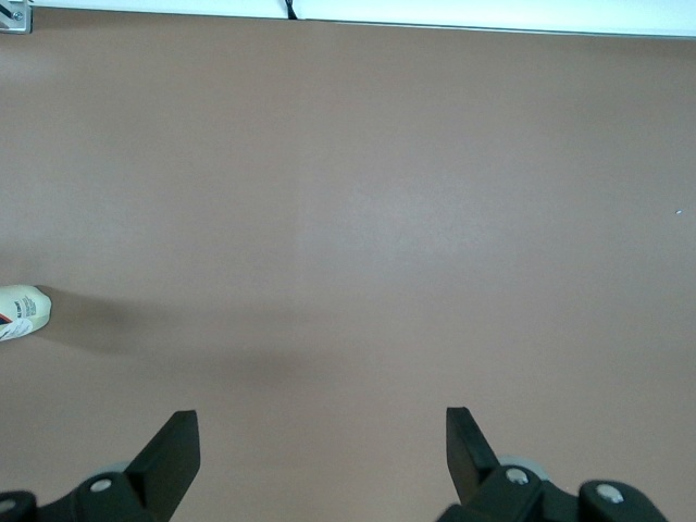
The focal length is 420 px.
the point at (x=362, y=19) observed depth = 626 mm.
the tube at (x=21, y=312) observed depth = 549 mm.
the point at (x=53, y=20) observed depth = 619 mm.
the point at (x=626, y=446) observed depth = 646 mm.
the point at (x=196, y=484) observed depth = 623 mm.
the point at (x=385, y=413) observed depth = 635 mm.
